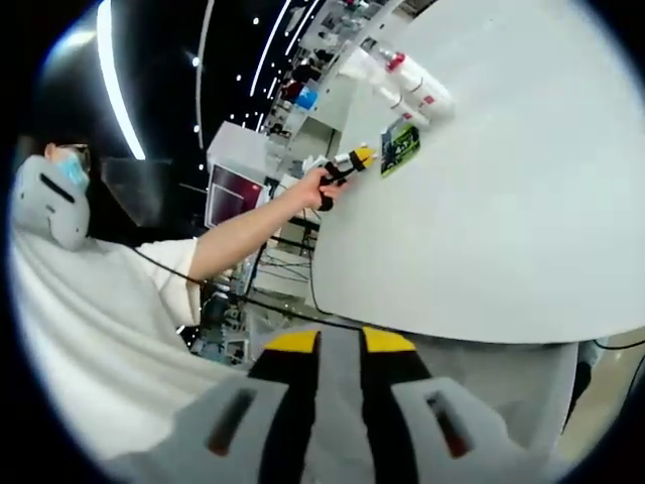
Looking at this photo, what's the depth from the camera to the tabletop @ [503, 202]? 177 millimetres
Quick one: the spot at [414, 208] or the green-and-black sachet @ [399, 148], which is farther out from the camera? The green-and-black sachet @ [399, 148]
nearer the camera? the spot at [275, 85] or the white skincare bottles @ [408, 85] The white skincare bottles @ [408, 85]
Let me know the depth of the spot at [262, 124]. 4652 millimetres
